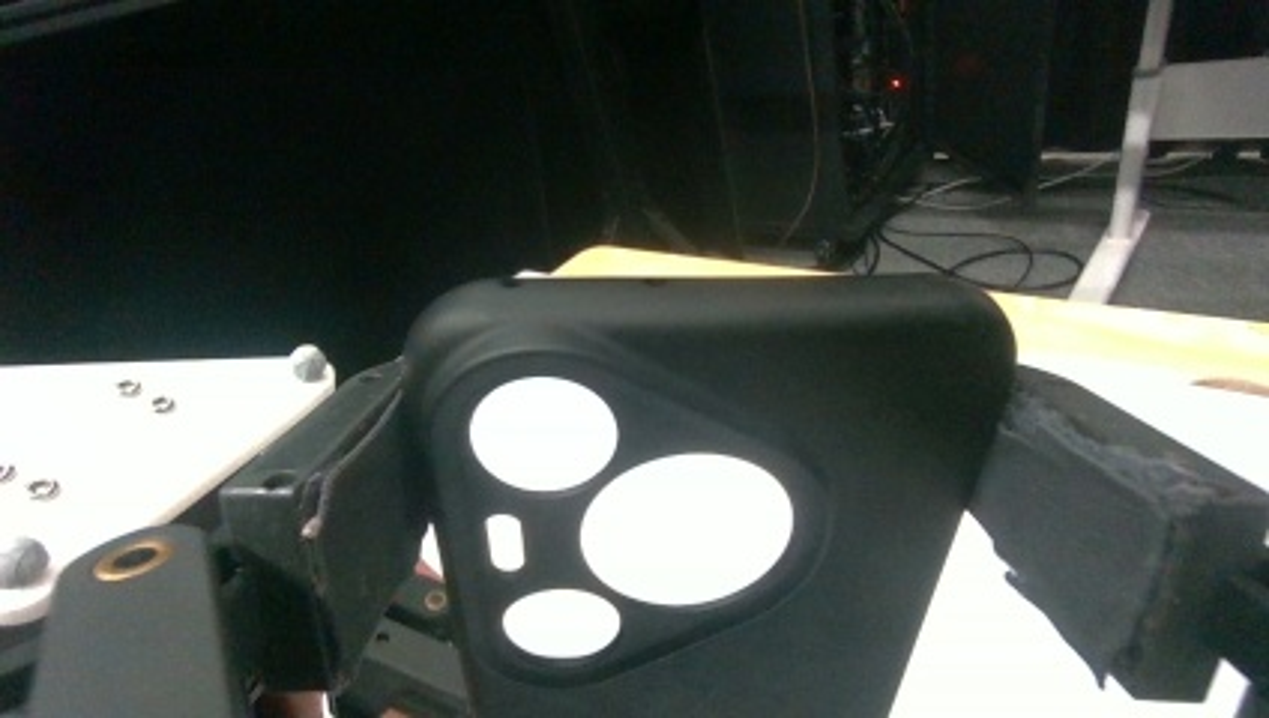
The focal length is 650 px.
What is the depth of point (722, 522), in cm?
8.4
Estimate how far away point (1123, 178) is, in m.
1.392
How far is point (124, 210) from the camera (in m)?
0.865
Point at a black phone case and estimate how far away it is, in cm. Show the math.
Location: (704, 495)
Edges: (433, 499), (971, 495)
Size in the image = √((971 − 433)² + (499 − 495)²) = 538 px
True size ≈ 7.1 cm
Depth = focal length × true size ÷ size in the image = 650 × 7.1 ÷ 538 = 8.6 cm
